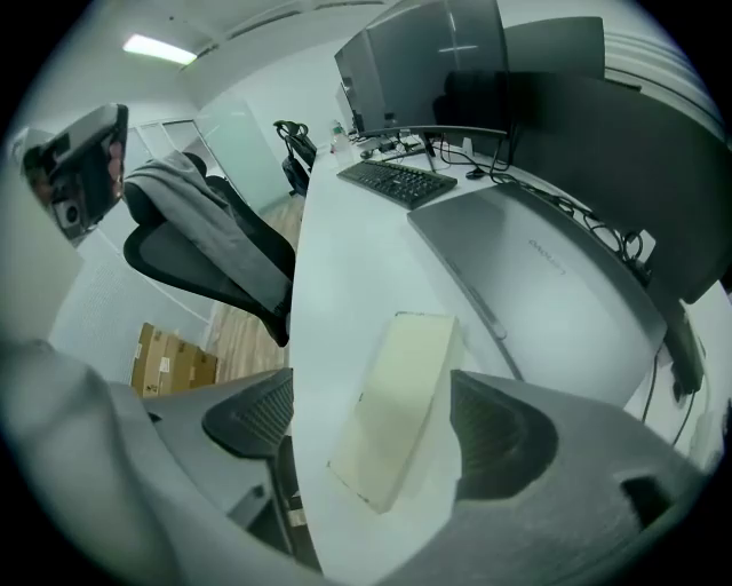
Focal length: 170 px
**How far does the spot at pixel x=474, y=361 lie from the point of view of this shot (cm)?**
approx. 14.0cm

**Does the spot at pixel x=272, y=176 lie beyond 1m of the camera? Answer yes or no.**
yes

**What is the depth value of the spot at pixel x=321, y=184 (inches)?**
approx. 23.5in

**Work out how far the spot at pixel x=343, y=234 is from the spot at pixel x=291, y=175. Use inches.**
approx. 53.5in

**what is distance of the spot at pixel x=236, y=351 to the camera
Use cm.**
approx. 122.3cm

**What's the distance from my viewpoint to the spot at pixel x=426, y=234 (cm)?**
approx. 22.8cm

